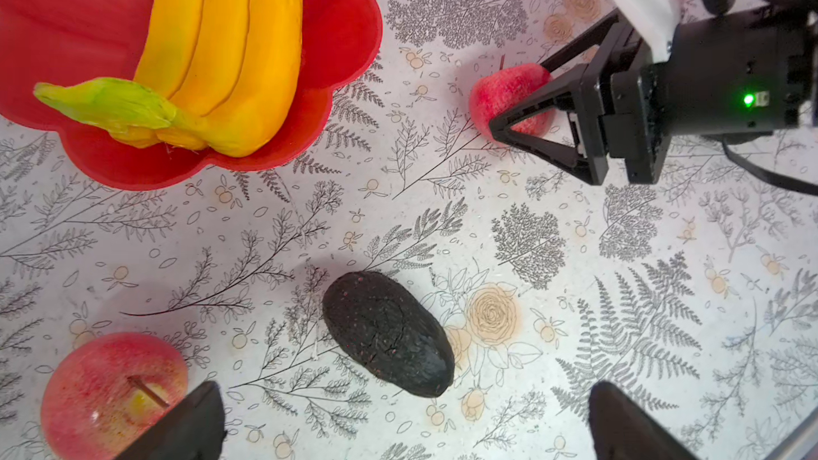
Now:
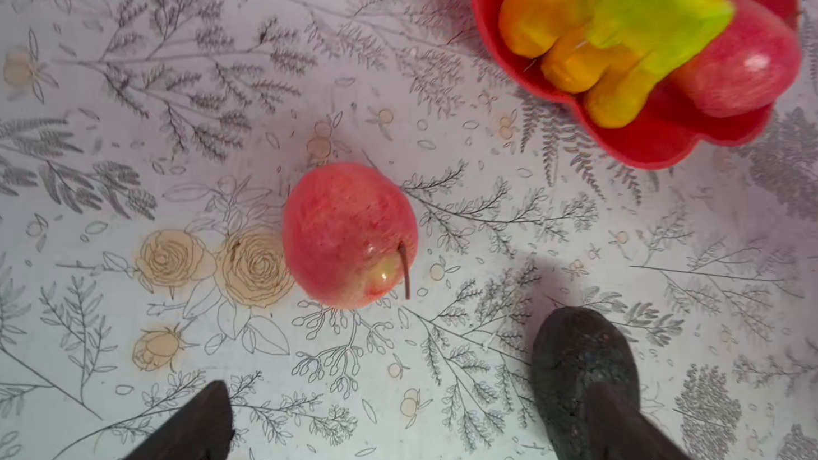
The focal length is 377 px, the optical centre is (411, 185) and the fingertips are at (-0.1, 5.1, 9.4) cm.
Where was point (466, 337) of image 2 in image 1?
[295, 363]
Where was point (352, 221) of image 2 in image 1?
[67, 405]
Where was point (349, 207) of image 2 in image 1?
[61, 397]
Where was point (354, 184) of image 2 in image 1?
[64, 375]
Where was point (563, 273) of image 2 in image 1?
[342, 251]
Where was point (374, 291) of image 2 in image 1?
[141, 424]
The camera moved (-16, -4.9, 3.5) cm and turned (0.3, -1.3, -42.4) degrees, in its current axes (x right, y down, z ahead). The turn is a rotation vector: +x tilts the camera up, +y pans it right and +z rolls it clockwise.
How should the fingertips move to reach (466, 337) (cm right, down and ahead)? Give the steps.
Same point in image 1: (295, 363)
Lens distortion: small
Without the rotation = (295, 363) rotated by (-0.3, 1.3, 42.4) degrees = (214, 243)
Shift in x = 214 − 466 = -252 px
Pixels from centre = 214 − 411 = -197 px
Depth = (focal length × move right − pixels from centre × move ahead) ÷ shift = (377 × (-16) − (-197) × 3.5) ÷ (-252) = (-6032 − (-689.5)) ÷ (-252) = -5342.5 ÷ (-252) = 21.2 cm
Right of the camera ≈ 3.1 cm
Down from the camera ≈ 8.0 cm
Offset = (right, down, depth) − fingertips = (3.1, 8.0, 21.2) − (-0.1, 5.1, 9.4) = (3.2, 2.9, 11.8) cm
If I closed now, would that point be between the fingertips? no
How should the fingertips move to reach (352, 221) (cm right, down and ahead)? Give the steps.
Same point in image 1: (67, 405)
Lens distortion: small
Without the rotation = (67, 405) rotated by (-0.3, 1.3, 42.4) degrees = (24, 122)
Shift in x = 24 − 352 = -328 px
Pixels from centre = 24 − 411 = -387 px
Depth = (focal length × move right − pixels from centre × move ahead) ÷ shift = (377 × (-16) − (-387) × 3.5) ÷ (-328) = (-6032 − (-1354.5)) ÷ (-328) = -4677.5 ÷ (-328) = 14.3 cm
Right of the camera = (x − centre x) × depth ÷ focal length = (352 − 411) × 14.3 ÷ 377 = -2.2 cm
Down from the camera = (y − centre y) × depth ÷ focal length = (221 − 185) × 14.3 ÷ 377 = 1.4 cm
Offset = (right, down, depth) − fingertips = (-2.2, 1.4, 14.3) − (-0.1, 5.1, 9.4) = (-2.1, -3.7, 4.9) cm
If I closed now, would that point be between the fingertips? no
